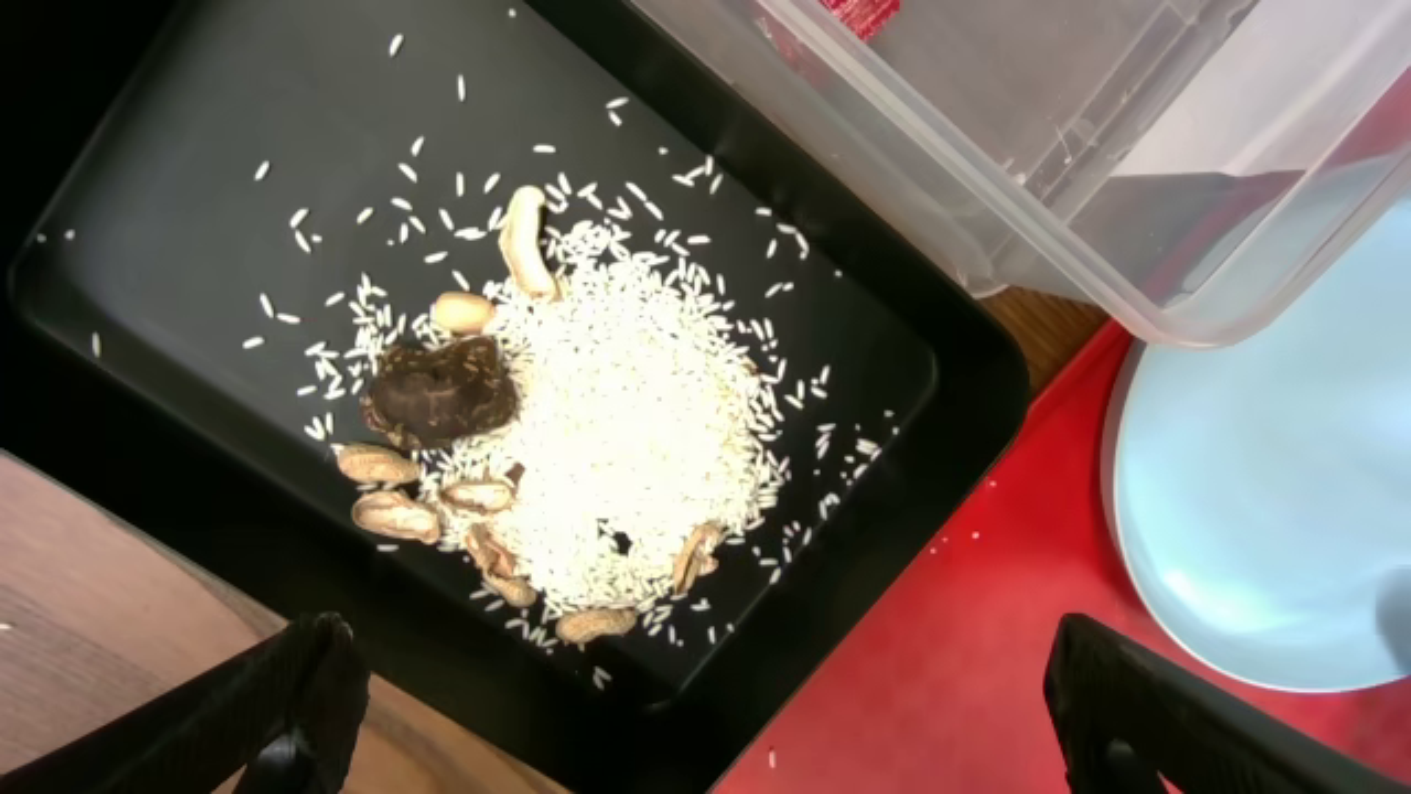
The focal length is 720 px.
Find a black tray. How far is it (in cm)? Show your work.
Location: (267, 84)
Opposite edges: (118, 106), (892, 577)
Size in the image = sqrt((892 - 118)^2 + (577 - 106)^2) = 906 px
Actual size ≈ 26.2 cm
Distance from the camera = focal length * actual size / size in the image = 720 * 26.2 / 906 = 20.8 cm
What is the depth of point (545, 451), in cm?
22.9
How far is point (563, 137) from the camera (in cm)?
21.2
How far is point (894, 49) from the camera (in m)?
0.216
